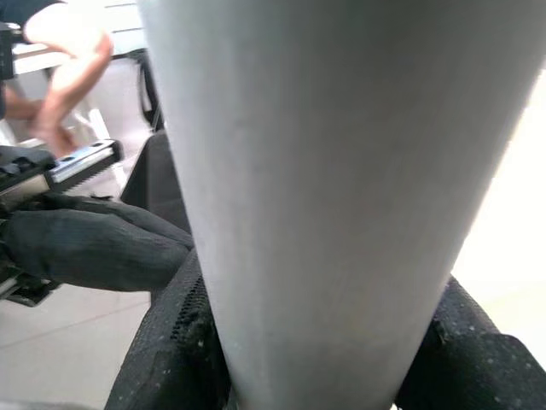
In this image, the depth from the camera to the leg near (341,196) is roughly 0.04 m.
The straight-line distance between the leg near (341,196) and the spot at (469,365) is 0.04 m.
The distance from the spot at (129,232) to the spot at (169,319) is 0.07 m.
